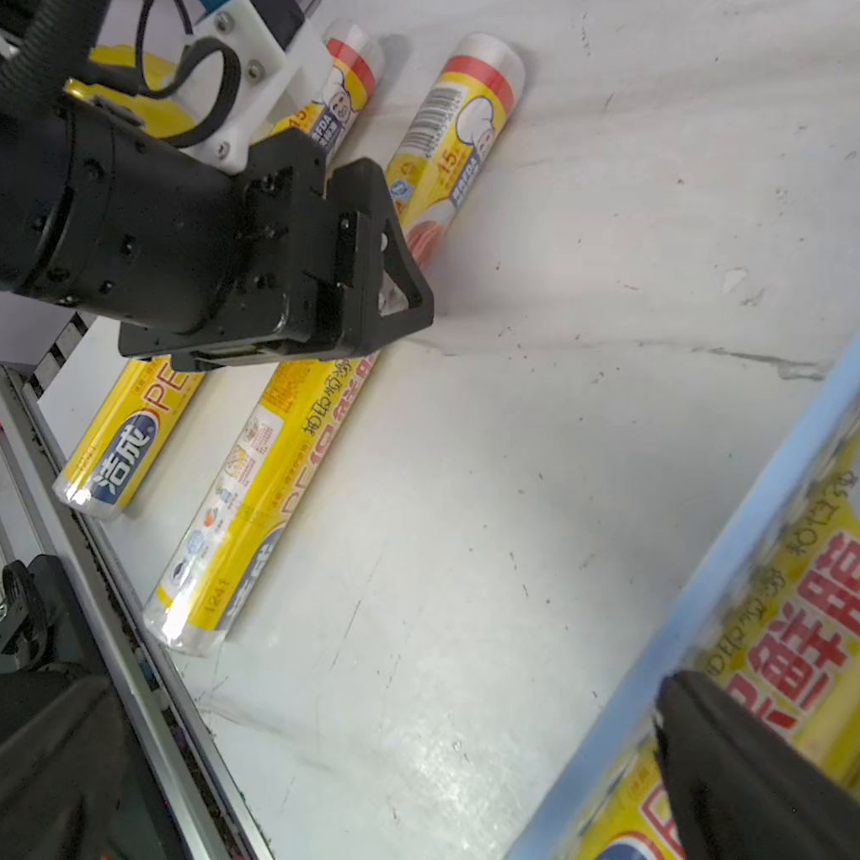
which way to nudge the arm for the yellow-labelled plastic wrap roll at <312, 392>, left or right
With the gripper as reference, the yellow-labelled plastic wrap roll at <312, 392> sits to the left.
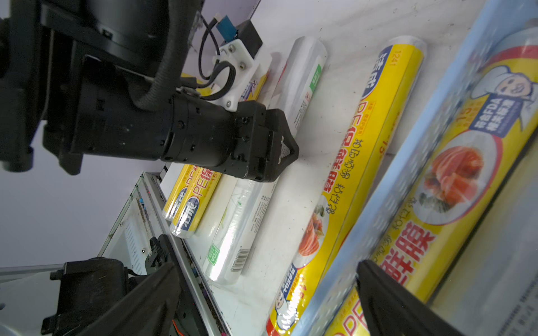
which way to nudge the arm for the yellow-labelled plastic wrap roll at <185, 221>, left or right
With the gripper as reference, the yellow-labelled plastic wrap roll at <185, 221> sits to the left.
